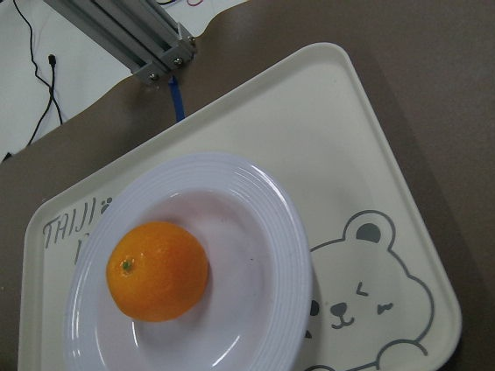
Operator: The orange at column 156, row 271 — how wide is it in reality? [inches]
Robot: 2.6
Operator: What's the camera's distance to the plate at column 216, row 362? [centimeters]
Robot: 29.0
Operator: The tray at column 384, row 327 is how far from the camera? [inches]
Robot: 10.0
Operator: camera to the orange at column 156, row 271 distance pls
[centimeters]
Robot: 25.5
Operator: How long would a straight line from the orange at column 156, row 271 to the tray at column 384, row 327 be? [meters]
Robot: 0.148
